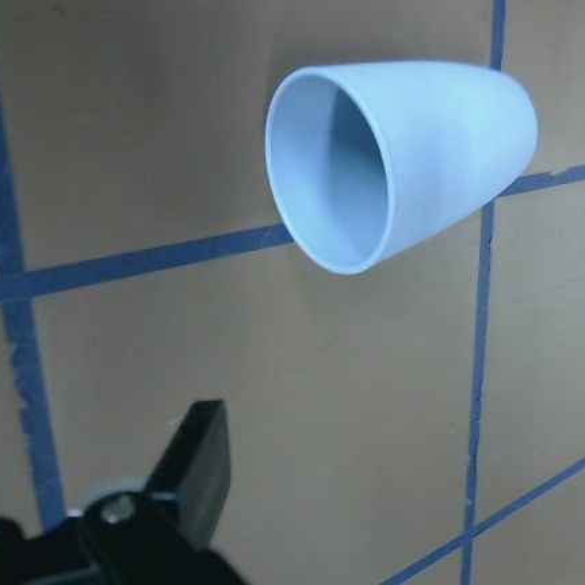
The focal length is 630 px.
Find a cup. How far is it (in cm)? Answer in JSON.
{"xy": [389, 150], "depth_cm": 22.4}
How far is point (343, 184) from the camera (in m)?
0.290
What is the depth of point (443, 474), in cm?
39.9
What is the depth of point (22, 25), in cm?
20.6
